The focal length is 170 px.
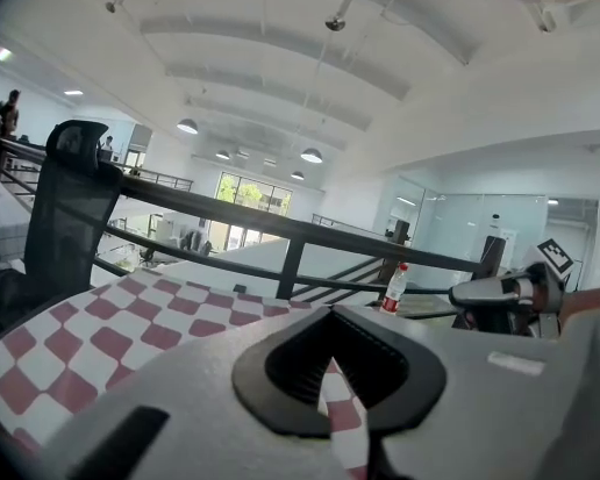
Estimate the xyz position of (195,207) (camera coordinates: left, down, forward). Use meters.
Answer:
(0.397, -0.117, 0.627)

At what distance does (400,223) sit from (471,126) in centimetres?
167.6

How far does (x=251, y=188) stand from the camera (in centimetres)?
589.6

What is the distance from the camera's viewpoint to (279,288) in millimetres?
749

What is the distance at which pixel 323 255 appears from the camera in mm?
2323

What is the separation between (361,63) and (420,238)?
4193mm

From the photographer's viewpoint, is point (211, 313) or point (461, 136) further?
point (461, 136)

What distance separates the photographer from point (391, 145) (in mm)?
2841

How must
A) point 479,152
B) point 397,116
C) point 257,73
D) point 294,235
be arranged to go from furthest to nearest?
point 257,73, point 397,116, point 479,152, point 294,235

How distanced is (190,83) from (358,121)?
4.526 meters

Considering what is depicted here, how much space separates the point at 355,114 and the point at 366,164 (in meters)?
1.422

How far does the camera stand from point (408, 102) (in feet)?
7.740

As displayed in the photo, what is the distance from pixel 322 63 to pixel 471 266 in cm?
392.2

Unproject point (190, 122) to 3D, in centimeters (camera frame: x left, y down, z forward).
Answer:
(269.4, -268.1, 338.5)

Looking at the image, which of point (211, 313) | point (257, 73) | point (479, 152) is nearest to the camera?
point (211, 313)

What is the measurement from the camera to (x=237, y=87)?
3390 millimetres

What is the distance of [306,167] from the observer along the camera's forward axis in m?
5.908

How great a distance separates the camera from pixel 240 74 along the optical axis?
124.98 inches

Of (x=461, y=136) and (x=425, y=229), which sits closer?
(x=461, y=136)

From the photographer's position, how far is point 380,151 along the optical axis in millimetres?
3183

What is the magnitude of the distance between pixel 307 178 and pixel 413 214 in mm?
3730

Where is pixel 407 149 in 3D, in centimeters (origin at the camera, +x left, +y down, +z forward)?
(-176.7, -151.3, 236.4)
